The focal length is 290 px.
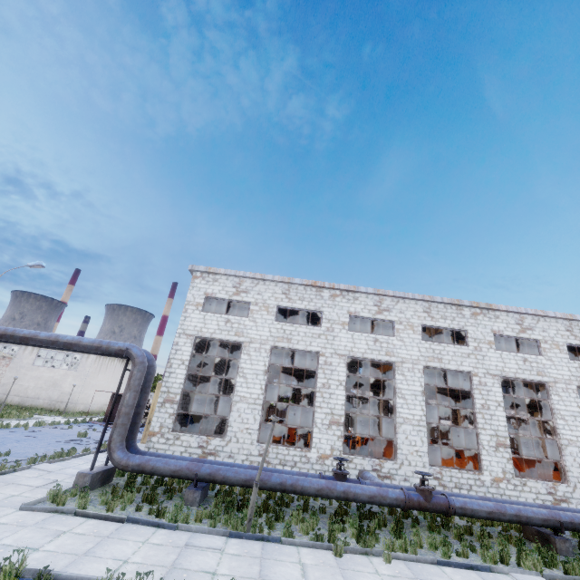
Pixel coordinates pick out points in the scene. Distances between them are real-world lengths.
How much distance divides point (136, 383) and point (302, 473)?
769cm

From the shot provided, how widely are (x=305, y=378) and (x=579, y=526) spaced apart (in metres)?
24.2

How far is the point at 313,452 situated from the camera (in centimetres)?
1503

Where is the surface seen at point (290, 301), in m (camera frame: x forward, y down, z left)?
(18.16, 0.71, -0.03)

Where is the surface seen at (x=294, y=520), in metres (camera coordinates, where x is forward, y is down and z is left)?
(9.91, 7.88, -0.14)

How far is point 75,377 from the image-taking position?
35.7 meters

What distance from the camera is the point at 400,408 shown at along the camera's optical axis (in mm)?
16047

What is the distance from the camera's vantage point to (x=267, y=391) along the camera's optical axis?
3334 centimetres

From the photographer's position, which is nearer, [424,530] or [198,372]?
[424,530]

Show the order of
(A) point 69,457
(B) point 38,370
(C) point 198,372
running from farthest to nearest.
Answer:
1. (B) point 38,370
2. (C) point 198,372
3. (A) point 69,457

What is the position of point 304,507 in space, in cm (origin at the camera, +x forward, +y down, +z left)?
(1127, 847, -58)

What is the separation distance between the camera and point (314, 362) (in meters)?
34.9

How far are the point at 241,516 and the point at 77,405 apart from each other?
3538cm

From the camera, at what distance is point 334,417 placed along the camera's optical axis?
15727 millimetres

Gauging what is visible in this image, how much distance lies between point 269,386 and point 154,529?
84.6ft

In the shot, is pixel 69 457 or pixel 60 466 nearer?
pixel 60 466

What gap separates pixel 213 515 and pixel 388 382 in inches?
1144

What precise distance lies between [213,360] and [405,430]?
16.6 m

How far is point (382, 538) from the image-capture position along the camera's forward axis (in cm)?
884

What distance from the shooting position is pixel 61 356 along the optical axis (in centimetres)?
5200

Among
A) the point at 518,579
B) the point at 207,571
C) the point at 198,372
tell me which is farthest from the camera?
the point at 198,372

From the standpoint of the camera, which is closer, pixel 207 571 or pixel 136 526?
pixel 207 571

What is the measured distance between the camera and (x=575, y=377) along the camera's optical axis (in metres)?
17.1
